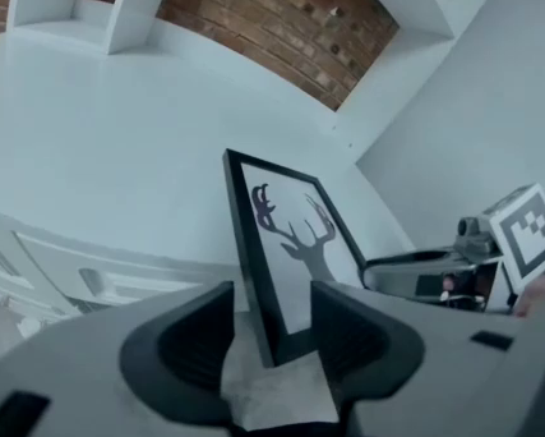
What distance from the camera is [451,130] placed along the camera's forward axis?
0.377 m

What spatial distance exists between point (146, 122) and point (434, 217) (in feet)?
2.415

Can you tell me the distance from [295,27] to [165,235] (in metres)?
0.733

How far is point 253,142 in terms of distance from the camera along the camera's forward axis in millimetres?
293

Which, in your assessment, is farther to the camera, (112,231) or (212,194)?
(212,194)

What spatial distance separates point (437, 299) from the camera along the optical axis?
132 mm

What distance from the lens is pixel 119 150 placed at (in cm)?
14.7

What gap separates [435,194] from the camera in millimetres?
477

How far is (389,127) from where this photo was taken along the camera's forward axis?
1.659ft

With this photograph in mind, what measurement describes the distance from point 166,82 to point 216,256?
1.071 ft

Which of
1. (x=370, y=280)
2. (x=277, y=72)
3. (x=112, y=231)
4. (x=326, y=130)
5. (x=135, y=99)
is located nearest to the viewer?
(x=112, y=231)

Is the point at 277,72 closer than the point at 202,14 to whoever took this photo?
No

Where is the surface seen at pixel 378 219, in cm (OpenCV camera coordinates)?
(23.5, 0.6, 39.8)

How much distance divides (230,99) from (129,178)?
0.322 meters

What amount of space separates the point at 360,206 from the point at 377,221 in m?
0.051

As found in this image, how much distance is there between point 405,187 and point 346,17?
2.084ft

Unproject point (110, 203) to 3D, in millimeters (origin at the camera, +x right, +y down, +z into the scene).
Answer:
(-120, -7, 120)

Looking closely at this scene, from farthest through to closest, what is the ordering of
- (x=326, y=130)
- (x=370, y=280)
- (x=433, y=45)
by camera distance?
(x=326, y=130), (x=433, y=45), (x=370, y=280)

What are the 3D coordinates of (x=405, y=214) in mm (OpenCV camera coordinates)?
(432, -4, 557)

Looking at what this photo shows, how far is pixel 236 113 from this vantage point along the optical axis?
33.4 cm

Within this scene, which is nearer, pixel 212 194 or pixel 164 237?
pixel 164 237

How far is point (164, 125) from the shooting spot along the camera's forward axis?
0.657ft

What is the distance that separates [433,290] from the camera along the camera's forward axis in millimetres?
133
